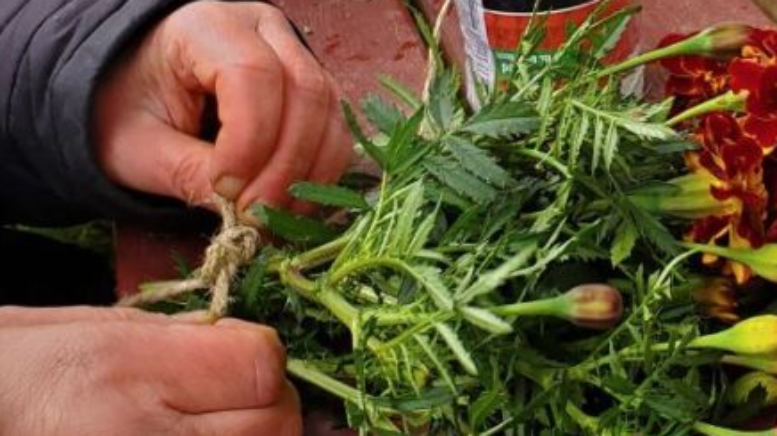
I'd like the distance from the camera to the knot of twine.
79.3 cm

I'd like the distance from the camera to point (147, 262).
87.9 cm

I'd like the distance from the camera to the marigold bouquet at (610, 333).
72.4 cm

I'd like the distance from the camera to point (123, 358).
73.8 cm

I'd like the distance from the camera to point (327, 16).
105.6 cm

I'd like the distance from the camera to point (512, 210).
73.6 cm

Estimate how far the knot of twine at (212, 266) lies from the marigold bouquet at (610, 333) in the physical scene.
16.5 cm

